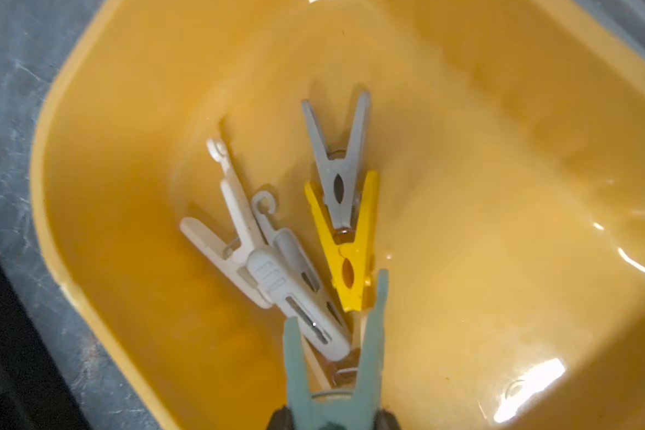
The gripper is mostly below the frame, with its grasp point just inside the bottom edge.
From where the fingers are now, what move reaches the loose clothespins at (342, 230)? Give all three directions. Report lengths in cm.
0.1cm to the left; 1.2cm up; 7.8cm forward
Shift the hand to face the mint clothespin at (364, 410): how much over and up or down, in cm?
0.5cm to the right; 0.5cm up
How far should the hand move laterally to line up with the small bin at (77, 127), in cm?
10.1cm to the left
Looking through the gripper camera, what's the vertical distance between the gripper's aim line and the small bin at (77, 127), in cm?
5.4cm up
What's the camera's distance to the small bin at (77, 127), in cm?
14.1cm
